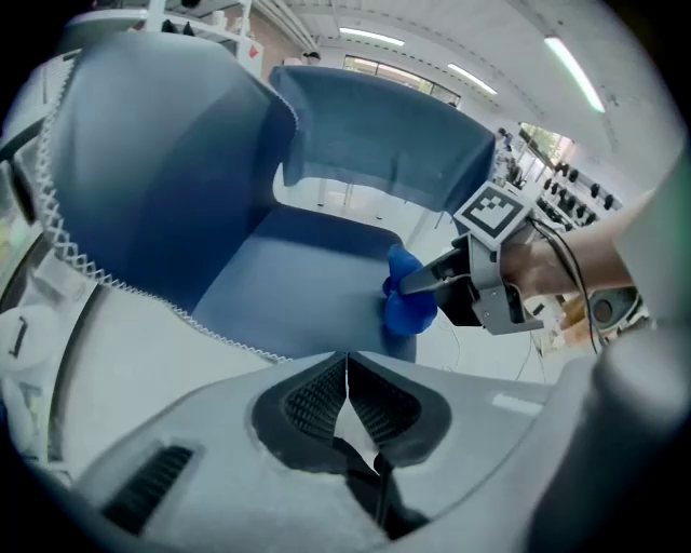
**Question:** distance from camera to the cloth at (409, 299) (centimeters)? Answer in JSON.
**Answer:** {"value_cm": 22.4}

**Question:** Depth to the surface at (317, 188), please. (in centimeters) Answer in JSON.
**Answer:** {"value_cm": 111.8}

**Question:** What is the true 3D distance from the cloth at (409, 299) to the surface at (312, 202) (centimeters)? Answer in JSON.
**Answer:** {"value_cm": 121.8}

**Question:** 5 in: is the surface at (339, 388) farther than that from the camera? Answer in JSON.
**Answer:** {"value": false}

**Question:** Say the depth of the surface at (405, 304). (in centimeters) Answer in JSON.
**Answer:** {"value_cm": 22.5}

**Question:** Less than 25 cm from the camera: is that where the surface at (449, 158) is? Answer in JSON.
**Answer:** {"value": false}

